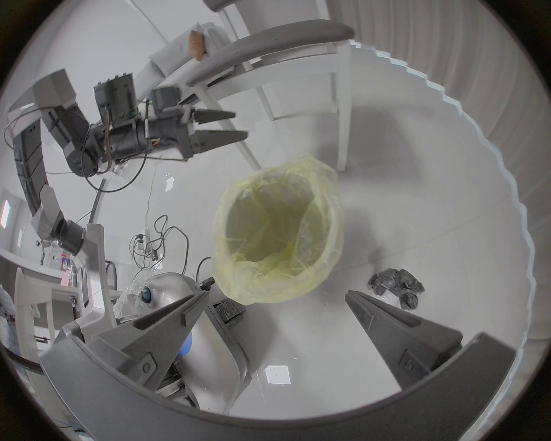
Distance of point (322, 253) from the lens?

About 23.0 cm

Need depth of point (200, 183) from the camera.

About 74.8 cm

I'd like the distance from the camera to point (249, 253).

About 32.6 cm

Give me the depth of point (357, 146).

About 52.3 cm

